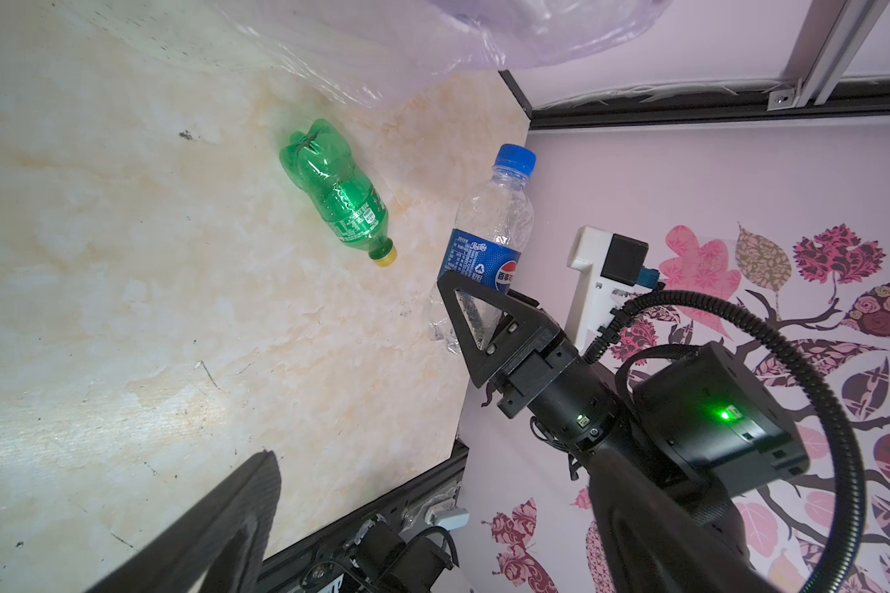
### Keeping the bottle at pixel [322, 169] visible while masking the blue cap at pixel [516, 159], from which side of the image should a card slide in: right or left?
right

### If you flipped this picture across its horizontal axis, on which side of the bottle at pixel [322, 169] would the blue cap at pixel [516, 159] be: right or left?
right

